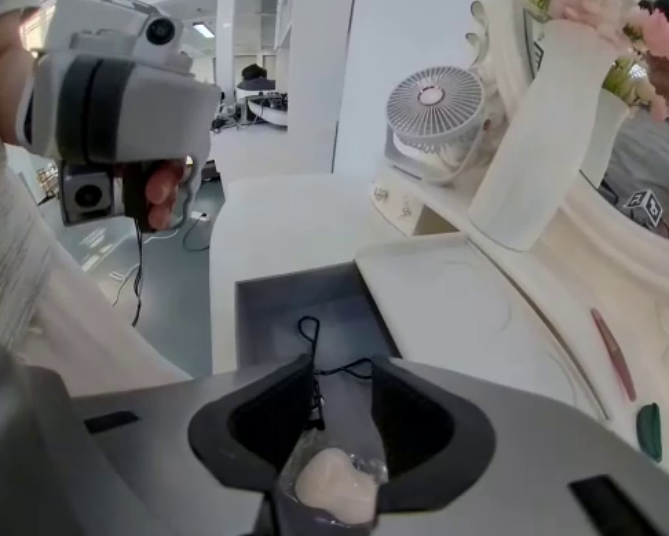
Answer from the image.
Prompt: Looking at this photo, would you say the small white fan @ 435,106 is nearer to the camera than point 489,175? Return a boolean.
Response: false

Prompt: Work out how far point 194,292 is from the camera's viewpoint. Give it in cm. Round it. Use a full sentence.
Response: The camera sees point 194,292 at a depth of 114 centimetres.

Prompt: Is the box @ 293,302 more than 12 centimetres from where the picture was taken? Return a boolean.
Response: true

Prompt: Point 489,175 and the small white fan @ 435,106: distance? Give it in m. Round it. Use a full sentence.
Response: distance from point 489,175 to the small white fan @ 435,106 is roughly 0.13 metres

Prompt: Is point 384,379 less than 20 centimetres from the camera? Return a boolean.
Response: true

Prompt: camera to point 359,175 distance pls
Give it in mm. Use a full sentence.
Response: Along the camera's viewing axis, point 359,175 is 506 millimetres out.

